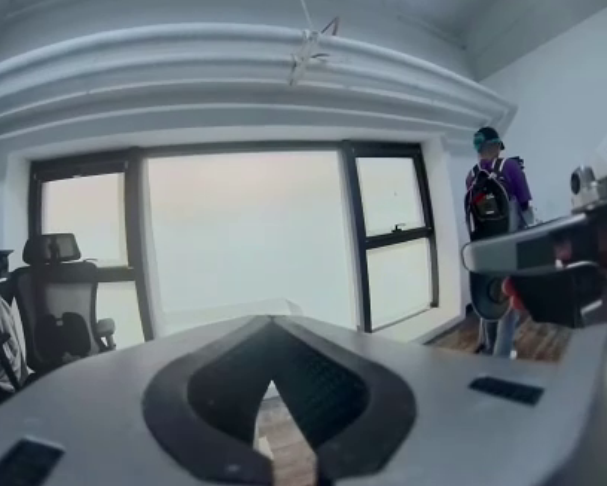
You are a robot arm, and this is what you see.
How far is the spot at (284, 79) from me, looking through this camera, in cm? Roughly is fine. 116 centimetres.
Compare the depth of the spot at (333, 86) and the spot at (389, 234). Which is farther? The spot at (389, 234).
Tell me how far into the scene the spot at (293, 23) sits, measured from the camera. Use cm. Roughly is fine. 126 centimetres.
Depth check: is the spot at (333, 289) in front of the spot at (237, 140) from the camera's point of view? Nope.
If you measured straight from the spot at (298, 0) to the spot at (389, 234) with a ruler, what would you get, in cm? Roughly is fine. 230 centimetres.
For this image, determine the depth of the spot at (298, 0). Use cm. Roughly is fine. 127 centimetres.
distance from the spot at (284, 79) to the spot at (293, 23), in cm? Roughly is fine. 73 centimetres.
